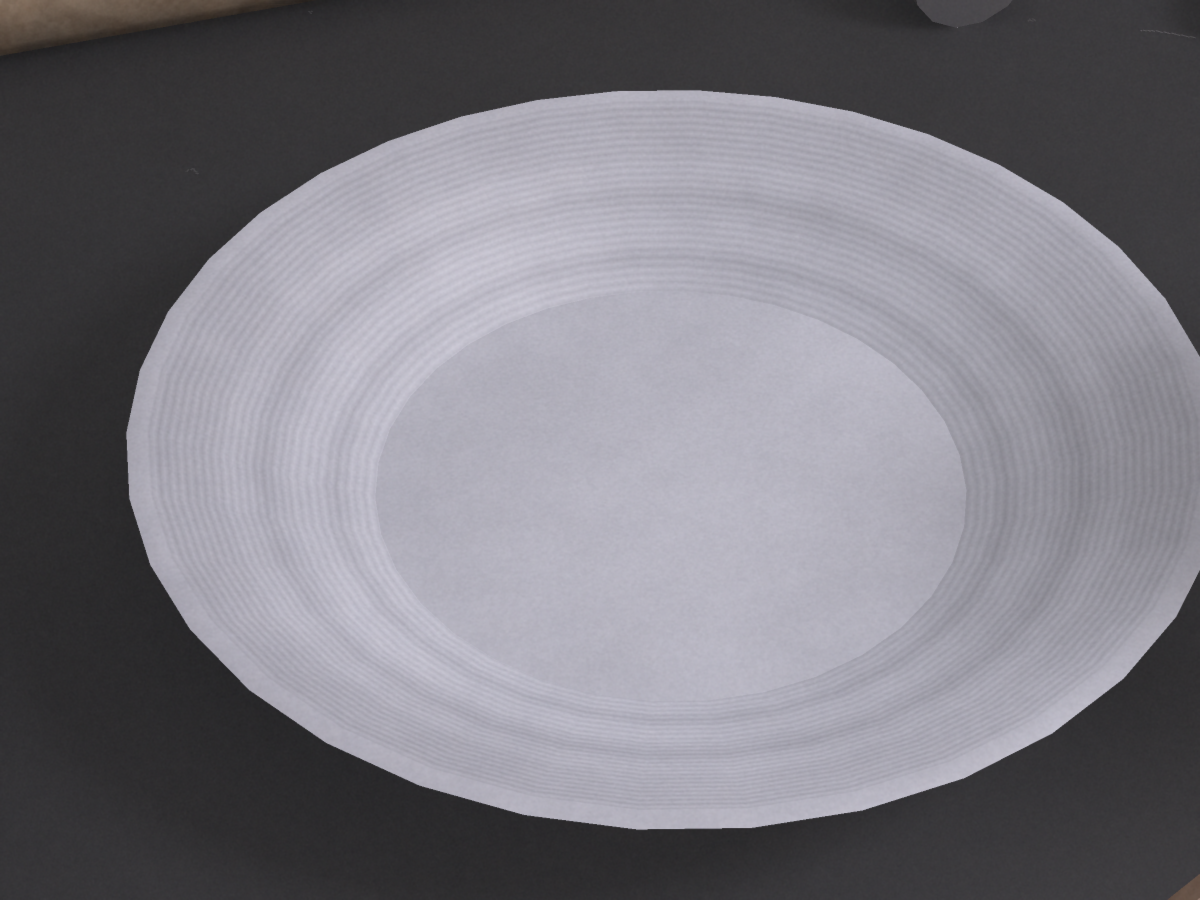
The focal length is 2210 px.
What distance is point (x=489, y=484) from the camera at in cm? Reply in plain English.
35.0 cm or so.

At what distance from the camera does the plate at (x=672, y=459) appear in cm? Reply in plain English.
I'd estimate 35.4 cm.

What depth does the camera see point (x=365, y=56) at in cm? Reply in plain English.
Point (x=365, y=56) sits about 44.8 cm away.

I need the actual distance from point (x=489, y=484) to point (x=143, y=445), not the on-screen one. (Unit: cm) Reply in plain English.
Roughly 5.5 cm.

